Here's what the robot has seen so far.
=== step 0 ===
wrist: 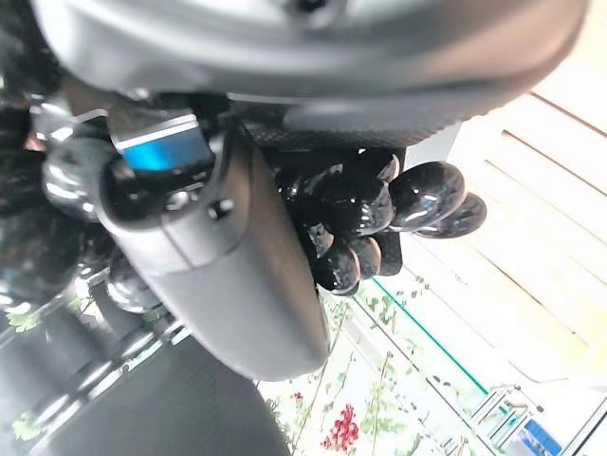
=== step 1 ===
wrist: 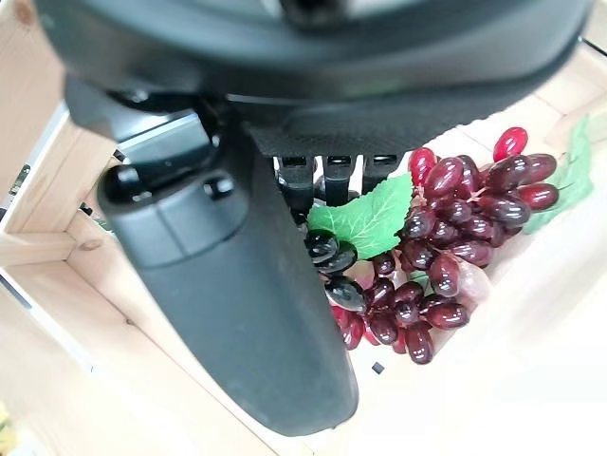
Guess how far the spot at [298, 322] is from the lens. 6.7 cm
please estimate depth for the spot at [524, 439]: 14.1 cm
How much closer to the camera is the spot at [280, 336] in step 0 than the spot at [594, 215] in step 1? 8.5 cm
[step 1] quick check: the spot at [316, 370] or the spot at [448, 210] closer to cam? the spot at [316, 370]
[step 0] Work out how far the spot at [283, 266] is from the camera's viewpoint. 6.3 cm
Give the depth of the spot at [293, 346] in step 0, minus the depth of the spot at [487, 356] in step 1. -10.4 cm
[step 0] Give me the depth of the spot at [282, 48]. 4.0 cm
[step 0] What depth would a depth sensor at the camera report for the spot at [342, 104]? 5.3 cm
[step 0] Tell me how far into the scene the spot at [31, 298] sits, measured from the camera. 8.7 cm
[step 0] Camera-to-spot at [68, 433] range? 12.9 cm
